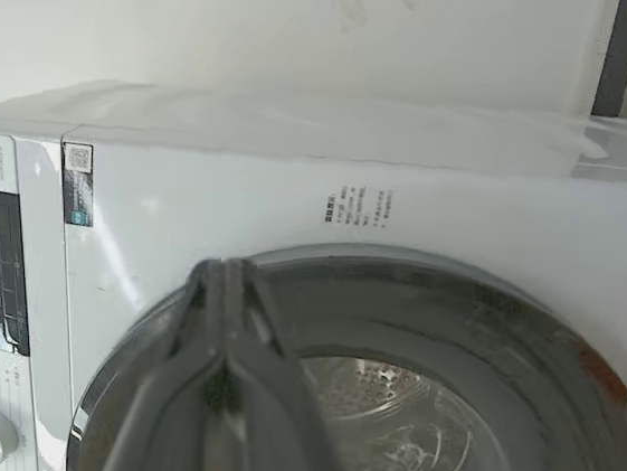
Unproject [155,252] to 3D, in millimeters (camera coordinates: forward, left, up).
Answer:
(428, 126, -13)

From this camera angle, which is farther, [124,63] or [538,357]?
[124,63]

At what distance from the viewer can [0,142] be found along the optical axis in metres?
0.405

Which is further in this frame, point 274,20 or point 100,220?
point 274,20

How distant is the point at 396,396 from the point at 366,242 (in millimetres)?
182

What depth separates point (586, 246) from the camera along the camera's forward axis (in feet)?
1.454

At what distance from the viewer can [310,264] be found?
392mm

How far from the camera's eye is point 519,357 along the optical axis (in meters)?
0.431

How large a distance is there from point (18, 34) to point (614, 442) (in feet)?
3.325

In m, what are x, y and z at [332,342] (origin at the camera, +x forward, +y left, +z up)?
(0.433, -0.013, -0.083)

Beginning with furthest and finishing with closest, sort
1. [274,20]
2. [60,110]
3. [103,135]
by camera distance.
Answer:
[274,20] → [60,110] → [103,135]

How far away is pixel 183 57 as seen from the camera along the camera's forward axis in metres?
0.939

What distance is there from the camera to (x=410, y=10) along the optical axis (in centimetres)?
94.2

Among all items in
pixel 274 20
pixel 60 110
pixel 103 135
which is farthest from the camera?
pixel 274 20

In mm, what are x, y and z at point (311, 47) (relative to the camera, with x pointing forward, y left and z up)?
(950, 8, 317)

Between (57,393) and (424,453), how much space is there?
358 millimetres

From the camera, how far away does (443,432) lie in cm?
54.3

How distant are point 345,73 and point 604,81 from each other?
0.416 m

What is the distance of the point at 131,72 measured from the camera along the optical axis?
3.084 ft

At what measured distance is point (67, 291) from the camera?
44.0 cm

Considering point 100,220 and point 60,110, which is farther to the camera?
point 60,110

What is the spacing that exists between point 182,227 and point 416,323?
18.9cm

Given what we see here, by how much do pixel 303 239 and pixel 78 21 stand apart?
2.386ft
